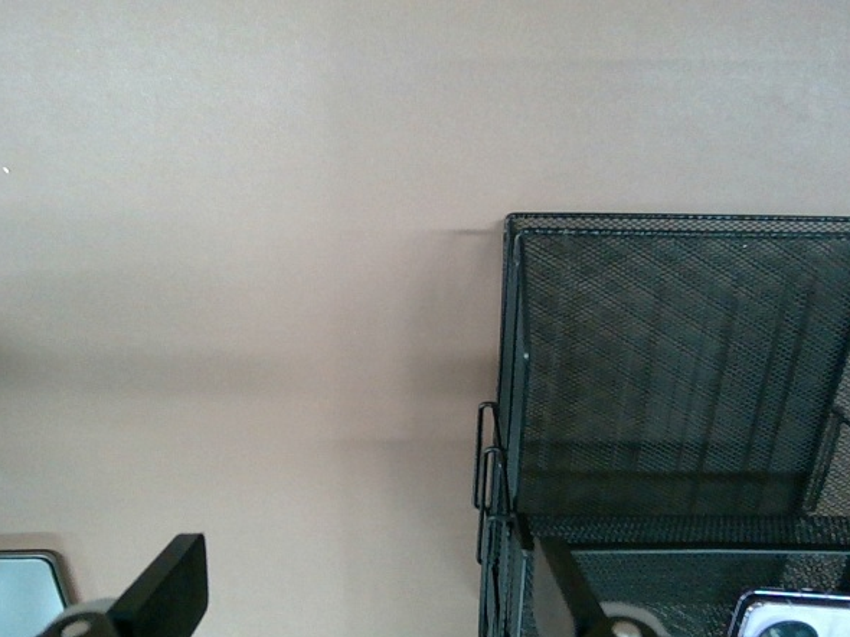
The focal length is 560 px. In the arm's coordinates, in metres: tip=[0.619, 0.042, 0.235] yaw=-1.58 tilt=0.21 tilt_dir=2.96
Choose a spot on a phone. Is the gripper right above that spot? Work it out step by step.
Phone: pixel (820, 630)
Spot straight below the gripper: (405, 326)
Error right in the image ≈ 0.222 m
Error up in the image ≈ -0.126 m
Image right, in the arm's axes = (cos(yaw), sin(yaw)) = (cos(-1.58), sin(-1.58)) = (-0.009, -1.000)
Image up, in the arm's axes = (-sin(yaw), cos(yaw)) = (1.000, -0.009)
Move = error right × image right + error up × image up = 0.222 × (-0.009, -1.000) + (-0.126) × (1.000, -0.009) = (-0.128, -0.221) m
Goal = tip + move = (0.619, 0.042) + (-0.128, -0.221) = (0.491, -0.179) m
Length of the move = √((-0.128)² + (-0.221)²) = 0.255 m
Lined up (within 0.02 m)? 0.255 ≥ 0.02, so no
